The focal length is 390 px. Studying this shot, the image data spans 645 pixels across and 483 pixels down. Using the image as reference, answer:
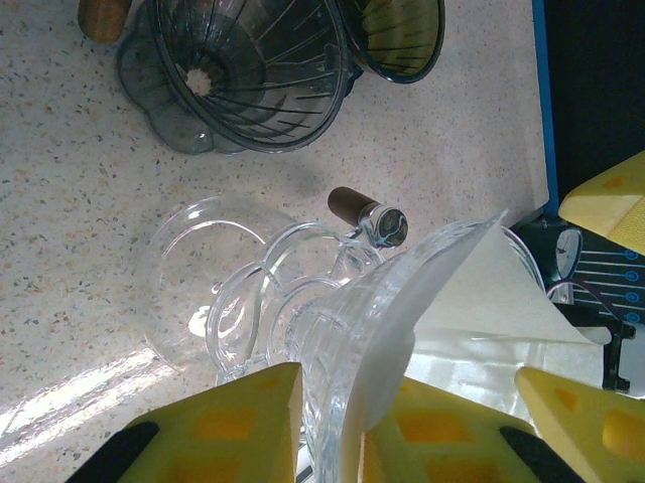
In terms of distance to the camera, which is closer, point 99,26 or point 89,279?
point 99,26

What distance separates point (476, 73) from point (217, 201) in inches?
14.22

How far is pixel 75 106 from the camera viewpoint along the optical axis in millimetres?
205

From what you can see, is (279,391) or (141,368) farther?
(141,368)

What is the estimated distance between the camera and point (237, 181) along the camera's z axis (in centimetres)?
26.7

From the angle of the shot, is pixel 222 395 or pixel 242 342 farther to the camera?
pixel 242 342

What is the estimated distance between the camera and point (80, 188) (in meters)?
0.208

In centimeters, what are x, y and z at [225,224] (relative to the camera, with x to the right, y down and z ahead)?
(-6.5, -1.1, 26.4)

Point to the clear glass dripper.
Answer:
(328, 322)

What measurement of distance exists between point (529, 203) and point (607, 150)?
6.05 inches

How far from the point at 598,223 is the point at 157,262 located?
0.223 m

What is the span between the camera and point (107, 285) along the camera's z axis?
219 mm

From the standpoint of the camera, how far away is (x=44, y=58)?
0.196m

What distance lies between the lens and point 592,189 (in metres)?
0.136

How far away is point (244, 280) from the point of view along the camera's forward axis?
0.889 feet

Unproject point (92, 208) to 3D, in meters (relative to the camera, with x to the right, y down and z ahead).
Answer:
(-0.126, -0.018, 0.213)

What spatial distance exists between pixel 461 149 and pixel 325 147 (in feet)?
0.663

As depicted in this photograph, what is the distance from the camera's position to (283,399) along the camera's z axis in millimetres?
71
